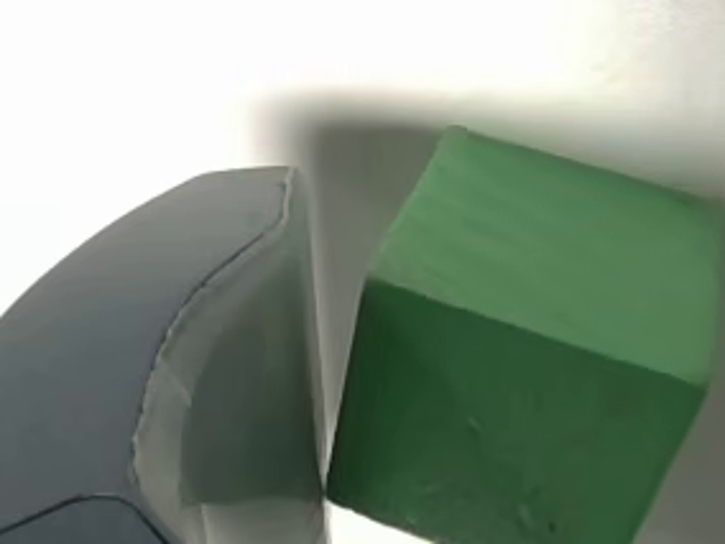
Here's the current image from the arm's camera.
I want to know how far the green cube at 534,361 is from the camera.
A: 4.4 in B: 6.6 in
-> A
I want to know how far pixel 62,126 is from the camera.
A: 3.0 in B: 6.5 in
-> B
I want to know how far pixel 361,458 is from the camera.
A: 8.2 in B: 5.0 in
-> B
